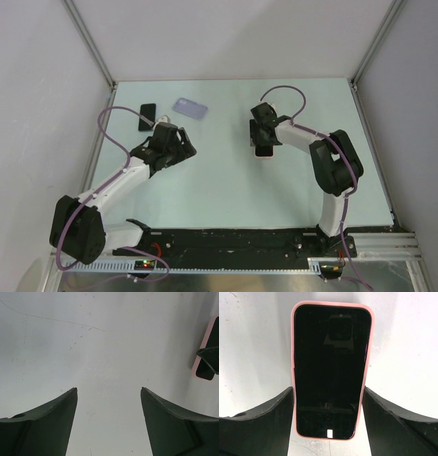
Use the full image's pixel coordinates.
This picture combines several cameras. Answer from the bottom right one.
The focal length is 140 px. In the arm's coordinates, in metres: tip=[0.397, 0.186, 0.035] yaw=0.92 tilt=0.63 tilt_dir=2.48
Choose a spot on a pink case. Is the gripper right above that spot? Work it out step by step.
Pink case: at (292, 346)
Going straight down, the gripper lands at: (327, 387)
Offset right in the image ≈ -0.033 m
Offset up in the image ≈ 0.044 m
Image right, in the arm's axes = (cos(yaw), sin(yaw)) = (cos(0.92), sin(0.92)) = (0.606, 0.796)
Image up, in the arm's axes = (-sin(yaw), cos(yaw)) = (-0.796, 0.606)
Move = offset right × image right + offset up × image up = -0.033 × (0.606, 0.796) + 0.044 × (-0.796, 0.606) = (-0.055, 0.000) m
Target = tip + move = (0.397, 0.186) + (-0.055, 0.000) = (0.342, 0.186) m
Distance to move = √((-0.055)² + 0.000²) = 0.055 m
Lined up (within 0.02 m)? 0.055 ≥ 0.02, so no
